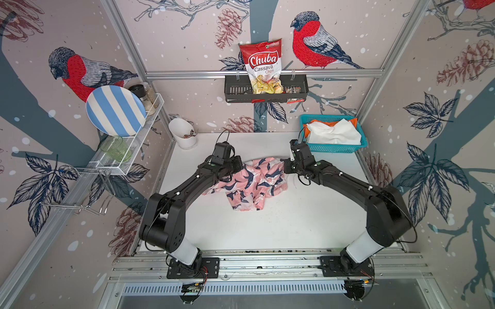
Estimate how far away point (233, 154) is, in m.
0.759
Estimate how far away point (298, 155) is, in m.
0.707
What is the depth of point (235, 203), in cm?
91.0
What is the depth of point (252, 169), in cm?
92.3
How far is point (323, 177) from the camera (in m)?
0.608
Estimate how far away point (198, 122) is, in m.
1.224
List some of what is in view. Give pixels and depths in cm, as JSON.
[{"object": "white ceramic cup", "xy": [183, 131], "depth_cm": 109.8}]
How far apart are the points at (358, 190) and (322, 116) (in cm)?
77.7
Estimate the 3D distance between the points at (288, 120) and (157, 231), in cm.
98.7
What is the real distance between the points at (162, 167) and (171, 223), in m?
0.782
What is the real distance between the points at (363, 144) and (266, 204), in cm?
63.8
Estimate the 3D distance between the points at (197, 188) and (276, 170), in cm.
43.4
